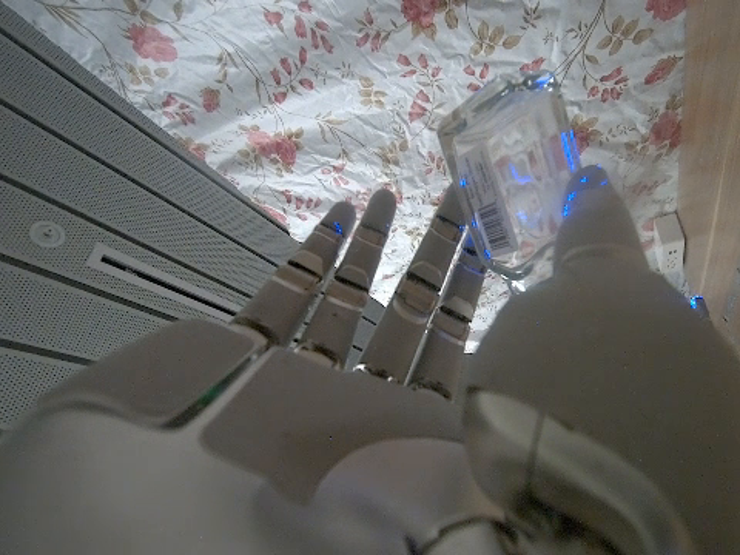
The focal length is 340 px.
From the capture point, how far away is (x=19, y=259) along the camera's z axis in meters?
1.14

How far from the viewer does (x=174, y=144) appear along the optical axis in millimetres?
1568

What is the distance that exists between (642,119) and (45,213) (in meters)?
1.60

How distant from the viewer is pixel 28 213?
3.882 feet

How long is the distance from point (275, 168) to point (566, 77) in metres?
0.56

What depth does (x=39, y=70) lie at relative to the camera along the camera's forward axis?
1.30 meters

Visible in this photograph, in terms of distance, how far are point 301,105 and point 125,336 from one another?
1061mm

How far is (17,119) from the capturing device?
1.23 m

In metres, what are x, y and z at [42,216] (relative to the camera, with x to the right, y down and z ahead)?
(-0.987, -0.169, 1.204)

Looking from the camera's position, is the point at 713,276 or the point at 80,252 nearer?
the point at 713,276

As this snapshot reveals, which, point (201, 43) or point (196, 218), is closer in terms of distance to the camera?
point (201, 43)

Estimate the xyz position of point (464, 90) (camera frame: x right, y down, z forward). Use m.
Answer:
(0.157, -0.280, 0.554)

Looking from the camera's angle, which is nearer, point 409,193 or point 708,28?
point 708,28

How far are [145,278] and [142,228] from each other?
0.567ft

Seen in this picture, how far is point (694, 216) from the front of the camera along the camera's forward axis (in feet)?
1.94

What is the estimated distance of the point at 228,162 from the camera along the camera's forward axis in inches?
30.48

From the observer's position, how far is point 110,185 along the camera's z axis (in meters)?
1.36

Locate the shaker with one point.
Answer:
(517, 174)
